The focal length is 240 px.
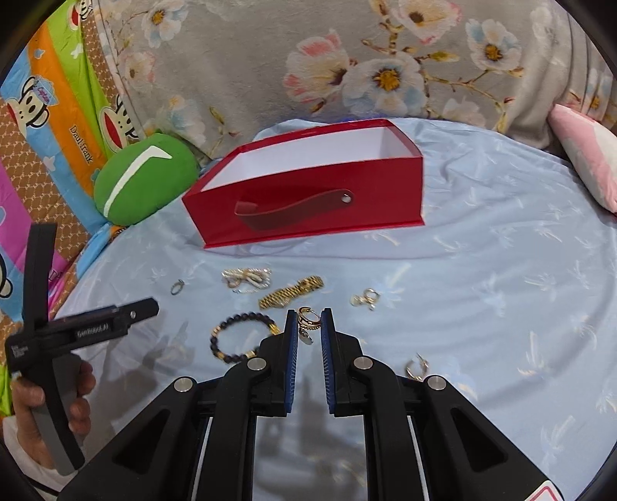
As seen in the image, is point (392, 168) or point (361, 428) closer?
point (361, 428)

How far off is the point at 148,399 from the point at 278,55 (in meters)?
0.69

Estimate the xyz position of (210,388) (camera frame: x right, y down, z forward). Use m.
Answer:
(-0.032, 0.042, 0.065)

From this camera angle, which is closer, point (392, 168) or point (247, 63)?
point (392, 168)

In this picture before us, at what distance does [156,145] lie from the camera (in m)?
0.58

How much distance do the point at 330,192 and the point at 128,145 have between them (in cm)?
76.0

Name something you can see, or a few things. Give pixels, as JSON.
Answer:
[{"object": "pearl-and-gold chain", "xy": [246, 279]}, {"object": "pink pillow", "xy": [586, 153]}, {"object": "small gold hoop earring", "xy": [307, 325]}, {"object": "black bead bracelet", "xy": [239, 339]}, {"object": "silver ring", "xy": [177, 287]}, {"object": "gold link bracelet", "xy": [291, 293]}]

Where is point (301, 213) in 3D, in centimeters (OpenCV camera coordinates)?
(-1.0, -5.3, 27.4)

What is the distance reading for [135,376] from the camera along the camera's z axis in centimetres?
19.3

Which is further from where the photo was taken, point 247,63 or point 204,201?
point 247,63

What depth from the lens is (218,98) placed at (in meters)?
0.52

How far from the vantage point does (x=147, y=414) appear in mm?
44

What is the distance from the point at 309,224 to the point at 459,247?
0.19 m

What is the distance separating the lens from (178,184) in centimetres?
59.8

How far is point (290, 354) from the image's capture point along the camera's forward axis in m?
0.08

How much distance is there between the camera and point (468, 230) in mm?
252

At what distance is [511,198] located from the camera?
278 mm

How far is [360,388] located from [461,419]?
0.03 m
